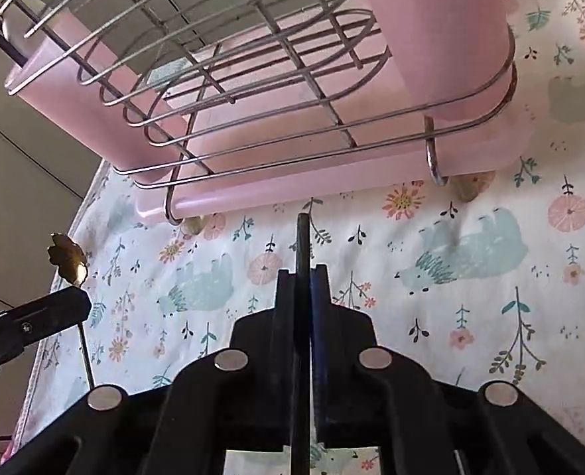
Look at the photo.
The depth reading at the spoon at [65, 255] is 7.4 inches.
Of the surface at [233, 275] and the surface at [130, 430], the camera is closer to the surface at [130, 430].
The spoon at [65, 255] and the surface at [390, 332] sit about 6.6 inches from each other.
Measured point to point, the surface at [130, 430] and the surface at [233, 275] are 7.3 inches apart.
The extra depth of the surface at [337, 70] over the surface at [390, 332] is 1.5 inches.
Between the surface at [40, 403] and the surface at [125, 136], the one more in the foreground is the surface at [125, 136].
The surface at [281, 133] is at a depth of 9.1 inches.
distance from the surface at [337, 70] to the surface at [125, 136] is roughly 5.5 inches
